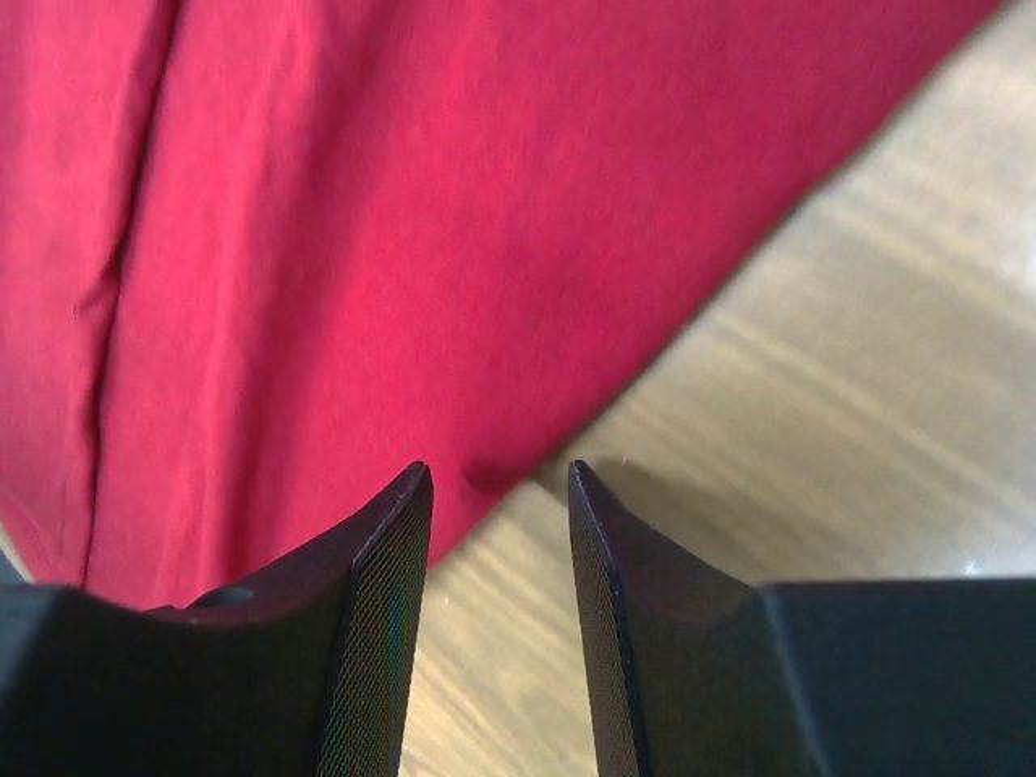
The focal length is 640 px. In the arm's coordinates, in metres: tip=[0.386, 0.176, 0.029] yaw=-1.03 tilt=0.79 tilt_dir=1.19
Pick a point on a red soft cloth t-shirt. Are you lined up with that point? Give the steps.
Red soft cloth t-shirt: pixel (326, 243)
Where the gripper would land, going straight down: (521, 460)
Error right in the image ≈ -0.059 m
Error up in the image ≈ 0.052 m
Image right, in the arm's axes = (cos(yaw), sin(yaw)) = (cos(-1.03), sin(-1.03)) = (0.515, -0.857)
Image up, in the arm's axes = (-sin(yaw), cos(yaw)) = (0.857, 0.515)
Move = error right × image right + error up × image up = -0.059 × (0.515, -0.857) + 0.052 × (0.857, 0.515) = (0.014, 0.077) m
Goal = tip + move = (0.386, 0.176) + (0.014, 0.077) = (0.400, 0.253) m
Distance to move = √(0.014² + 0.077²) = 0.078 m
Lined up (within 0.02 m)? 0.078 ≥ 0.02, so no
